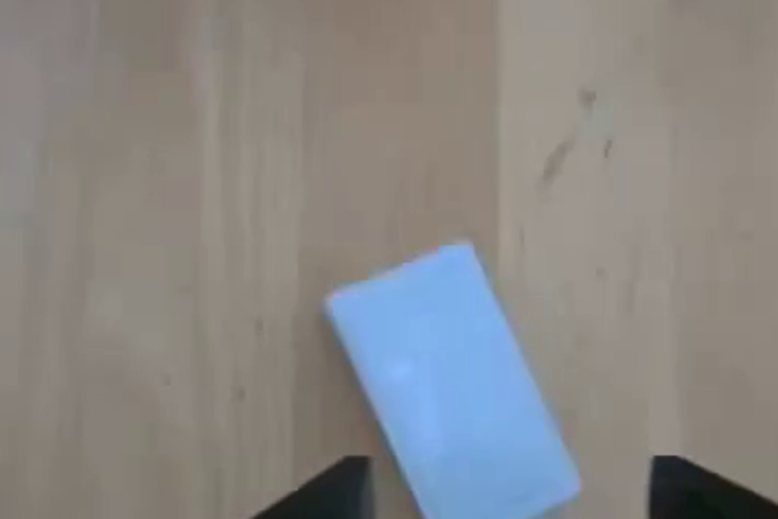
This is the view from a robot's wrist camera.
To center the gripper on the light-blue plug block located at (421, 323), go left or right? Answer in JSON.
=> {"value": "left"}
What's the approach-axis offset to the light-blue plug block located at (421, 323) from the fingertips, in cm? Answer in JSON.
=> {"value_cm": 4.6}
